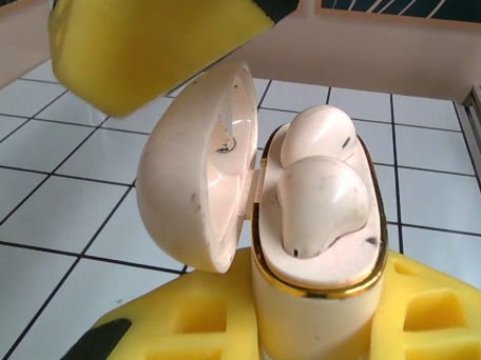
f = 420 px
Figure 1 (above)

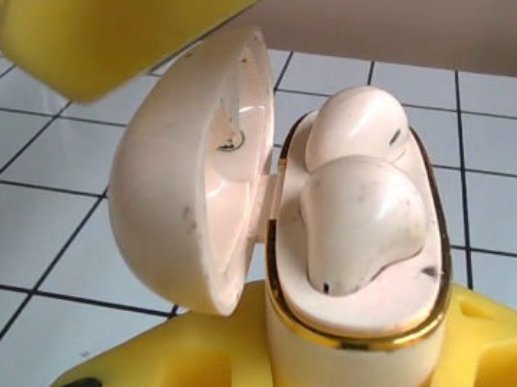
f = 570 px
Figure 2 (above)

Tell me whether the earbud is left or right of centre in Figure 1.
right

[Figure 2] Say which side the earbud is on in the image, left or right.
right

